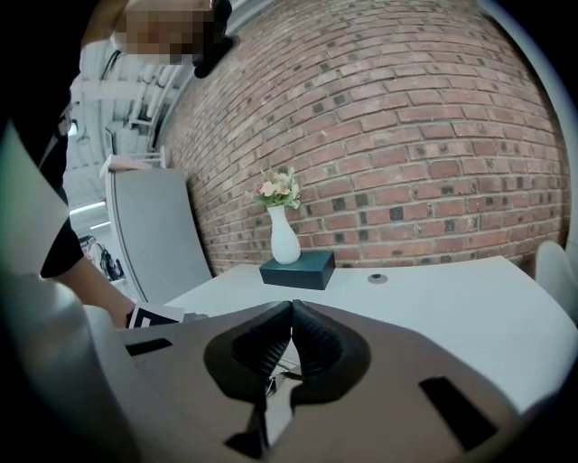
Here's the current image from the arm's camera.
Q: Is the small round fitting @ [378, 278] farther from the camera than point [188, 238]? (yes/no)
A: No
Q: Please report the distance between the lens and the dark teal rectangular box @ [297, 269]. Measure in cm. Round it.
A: 42 cm
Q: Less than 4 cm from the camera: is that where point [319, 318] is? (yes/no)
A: No
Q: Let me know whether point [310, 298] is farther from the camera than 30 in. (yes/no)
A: No
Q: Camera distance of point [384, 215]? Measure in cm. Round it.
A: 39 cm
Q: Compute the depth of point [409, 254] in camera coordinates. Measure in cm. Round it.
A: 38 cm
